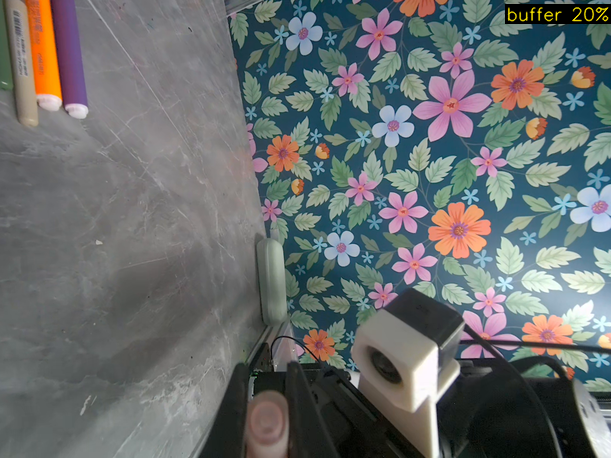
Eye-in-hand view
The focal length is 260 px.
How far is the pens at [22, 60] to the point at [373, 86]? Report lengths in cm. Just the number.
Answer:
62.4
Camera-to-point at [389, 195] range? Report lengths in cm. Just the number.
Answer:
65.4
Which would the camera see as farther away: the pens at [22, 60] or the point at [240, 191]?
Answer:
point at [240, 191]
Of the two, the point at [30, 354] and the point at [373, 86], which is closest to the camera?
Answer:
point at [30, 354]
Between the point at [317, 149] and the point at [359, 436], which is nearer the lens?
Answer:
point at [359, 436]
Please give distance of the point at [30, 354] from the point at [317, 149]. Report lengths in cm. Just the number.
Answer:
62.2
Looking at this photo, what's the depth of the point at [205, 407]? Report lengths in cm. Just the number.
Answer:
30.0
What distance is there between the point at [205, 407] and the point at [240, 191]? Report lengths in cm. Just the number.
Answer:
35.1
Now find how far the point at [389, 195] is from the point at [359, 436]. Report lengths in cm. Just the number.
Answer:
55.8
